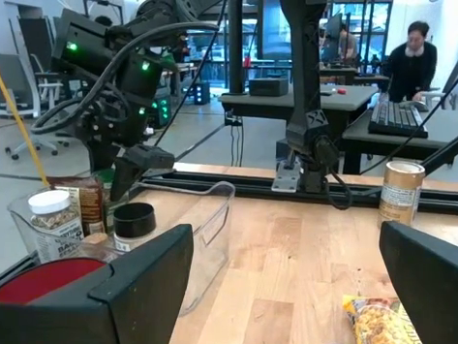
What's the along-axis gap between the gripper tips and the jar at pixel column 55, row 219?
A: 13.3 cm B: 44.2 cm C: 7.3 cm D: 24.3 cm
D

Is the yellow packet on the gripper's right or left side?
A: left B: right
B

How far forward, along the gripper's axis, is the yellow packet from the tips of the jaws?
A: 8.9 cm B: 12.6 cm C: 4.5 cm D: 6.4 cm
B

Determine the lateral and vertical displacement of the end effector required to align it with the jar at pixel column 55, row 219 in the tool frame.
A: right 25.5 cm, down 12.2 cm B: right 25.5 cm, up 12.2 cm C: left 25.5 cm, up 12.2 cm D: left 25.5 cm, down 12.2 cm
D

